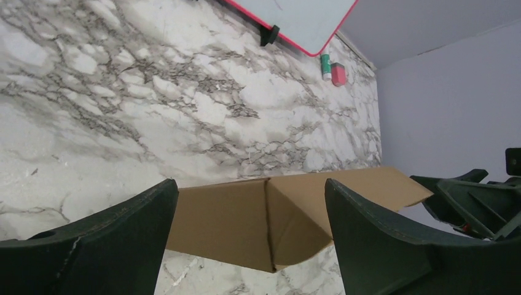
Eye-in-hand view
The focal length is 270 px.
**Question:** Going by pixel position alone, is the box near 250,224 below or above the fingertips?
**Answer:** below

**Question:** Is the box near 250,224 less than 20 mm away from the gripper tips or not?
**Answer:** no

